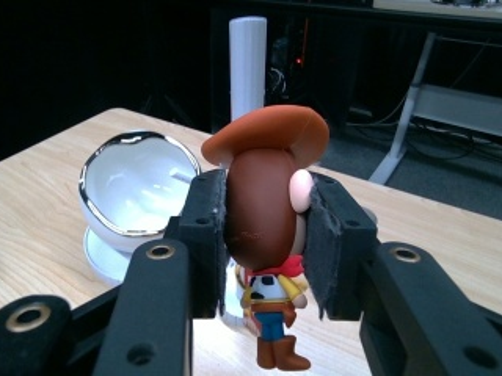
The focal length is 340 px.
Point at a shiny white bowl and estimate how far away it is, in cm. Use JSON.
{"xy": [138, 171], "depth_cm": 40.7}
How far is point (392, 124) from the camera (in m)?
1.887
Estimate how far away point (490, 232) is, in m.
0.407
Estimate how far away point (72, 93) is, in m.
1.242
